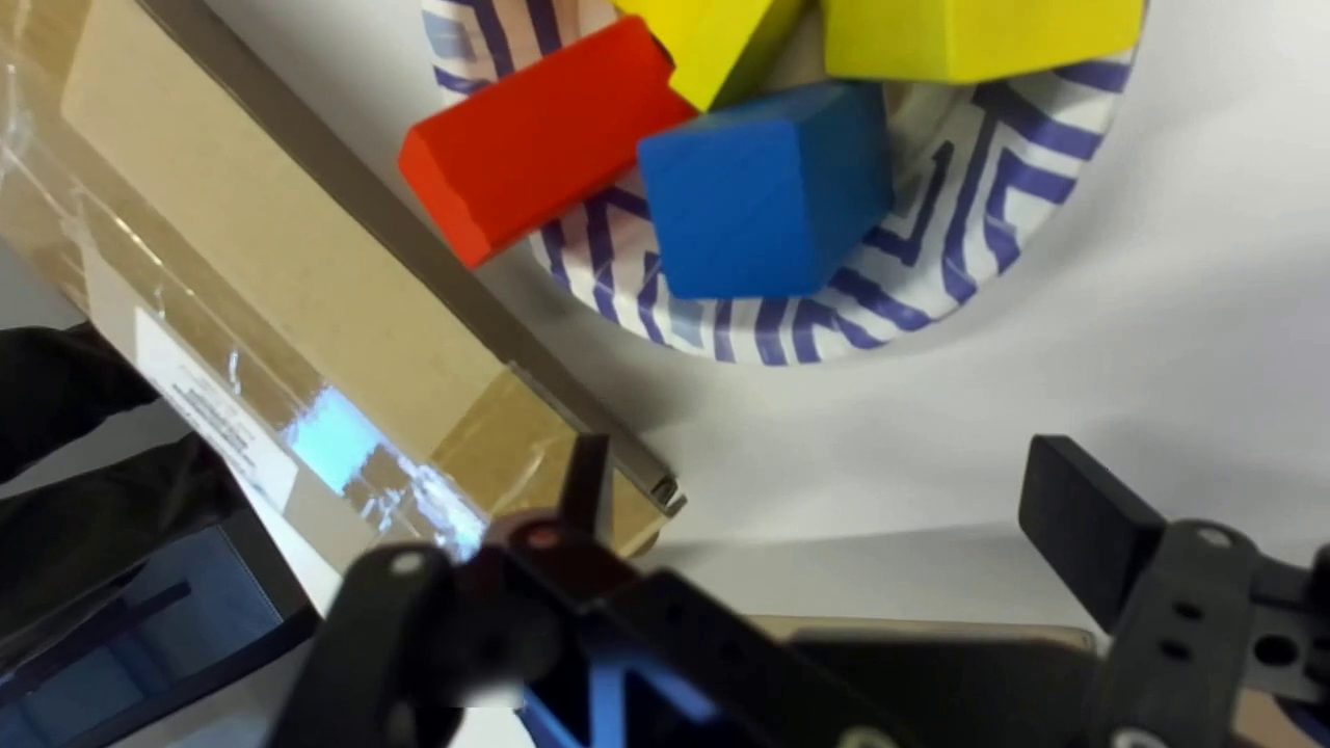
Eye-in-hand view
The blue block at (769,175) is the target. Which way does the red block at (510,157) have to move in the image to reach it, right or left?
Right.

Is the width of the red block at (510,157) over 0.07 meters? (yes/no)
No.

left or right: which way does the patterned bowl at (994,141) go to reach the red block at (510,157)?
Left.

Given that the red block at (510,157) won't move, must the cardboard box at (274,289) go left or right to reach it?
Right.

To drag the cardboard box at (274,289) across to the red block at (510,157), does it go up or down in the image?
Up.

